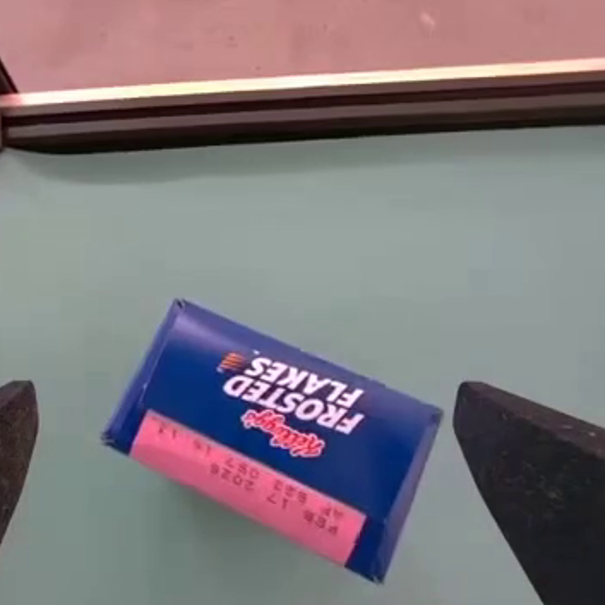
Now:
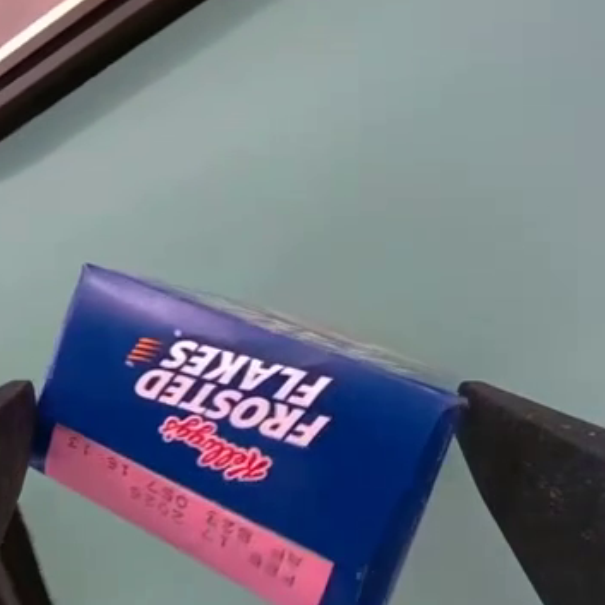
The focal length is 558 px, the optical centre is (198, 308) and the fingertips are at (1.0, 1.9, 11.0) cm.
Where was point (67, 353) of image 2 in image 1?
[165, 358]
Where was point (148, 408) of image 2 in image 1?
[233, 403]
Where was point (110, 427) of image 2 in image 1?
[199, 416]
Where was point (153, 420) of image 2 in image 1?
[236, 412]
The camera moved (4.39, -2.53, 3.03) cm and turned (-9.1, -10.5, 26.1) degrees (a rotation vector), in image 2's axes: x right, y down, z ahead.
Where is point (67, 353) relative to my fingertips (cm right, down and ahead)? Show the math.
In image 1: (165, 358)
Lens distortion: small
Corrected for the turn = (165, 358) rotated by (9.1, 10.5, -26.1) degrees = (270, 258)
Disparity in x = 270 - 67 = 203 px
Pixels from centre = 270 - 198 = 72 px
Depth = (focal length · move right - pixels from centre · move ahead) / disparity = (558 · 4.39 - 72 · 3.03) / 203 = (2449.62 - 218.16) / 203 = 2231.46 / 203 = 11.0 cm
Right of the camera = (x - centre x) · depth / focal length = (67 - 198) · 11.0 / 558 = -2.6 cm
Down from the camera = (y - centre y) · depth / focal length = (353 - 308) · 11.0 / 558 = 0.9 cm
Offset = (right, down, depth) - fingertips = (-2.6, 0.9, 11.0) - (1.0, 1.9, 11.0) = (-3.6, -1.0, 0.0) cm
If I closed now, would that point be between the fingertips? maybe
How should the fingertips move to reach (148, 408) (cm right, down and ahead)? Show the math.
In image 1: (233, 403)
Lens distortion: small
Corrected for the turn = (233, 403) rotated by (9.1, 10.5, -26.1) degrees = (353, 269)
Disparity in x = 353 - 148 = 205 px
Pixels from centre = 353 - 198 = 155 px
Depth = (focal length · move right - pixels from centre · move ahead) / disparity = (558 · 4.39 - 155 · 3.03) / 205 = (2449.62 - 469.65) / 205 = 1979.97 / 205 = 9.7 cm
Right of the camera = (x - centre x) · depth / focal length = (148 - 198) · 9.7 / 558 = -0.9 cm
Down from the camera = (y - centre y) · depth / focal length = (408 - 308) · 9.7 / 558 = 1.7 cm
Offset = (right, down, depth) - fingertips = (-0.9, 1.7, 9.7) - (1.0, 1.9, 11.0) = (-1.9, -0.2, -1.3) cm
If I closed now, would that point be between the fingertips? yes
